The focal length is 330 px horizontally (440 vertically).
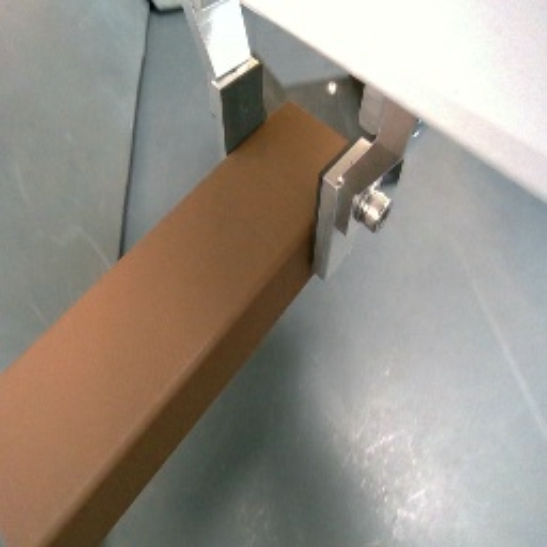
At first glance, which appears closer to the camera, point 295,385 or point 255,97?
point 255,97

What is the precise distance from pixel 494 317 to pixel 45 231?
295 millimetres

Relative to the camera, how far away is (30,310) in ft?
0.616

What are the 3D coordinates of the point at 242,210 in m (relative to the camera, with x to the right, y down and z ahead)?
(-0.009, -0.018, 0.128)

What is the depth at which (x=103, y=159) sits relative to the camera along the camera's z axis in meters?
0.273

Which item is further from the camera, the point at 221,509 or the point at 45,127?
the point at 45,127

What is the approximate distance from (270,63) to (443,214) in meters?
0.226

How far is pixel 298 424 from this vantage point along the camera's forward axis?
0.194 m

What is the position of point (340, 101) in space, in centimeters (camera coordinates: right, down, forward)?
(7.1, -12.4, 31.9)

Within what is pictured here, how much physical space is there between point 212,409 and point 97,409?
10.8 cm

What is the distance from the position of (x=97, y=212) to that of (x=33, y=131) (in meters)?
0.061

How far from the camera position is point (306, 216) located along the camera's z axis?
0.125 m

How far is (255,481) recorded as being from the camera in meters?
0.181

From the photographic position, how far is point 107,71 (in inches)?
12.73

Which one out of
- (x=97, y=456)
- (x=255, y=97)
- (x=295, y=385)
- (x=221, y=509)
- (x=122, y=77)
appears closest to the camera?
(x=97, y=456)

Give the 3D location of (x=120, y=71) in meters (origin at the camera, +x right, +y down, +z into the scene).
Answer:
(-0.150, -0.155, 0.338)

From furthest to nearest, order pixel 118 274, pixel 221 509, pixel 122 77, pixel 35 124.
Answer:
pixel 122 77
pixel 35 124
pixel 221 509
pixel 118 274

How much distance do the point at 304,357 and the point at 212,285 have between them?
0.112 metres

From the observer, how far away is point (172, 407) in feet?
0.334

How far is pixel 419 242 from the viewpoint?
24.8 centimetres

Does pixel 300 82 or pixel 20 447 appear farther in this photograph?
pixel 300 82

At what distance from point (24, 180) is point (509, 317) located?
32.6 cm

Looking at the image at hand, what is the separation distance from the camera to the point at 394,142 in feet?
0.333
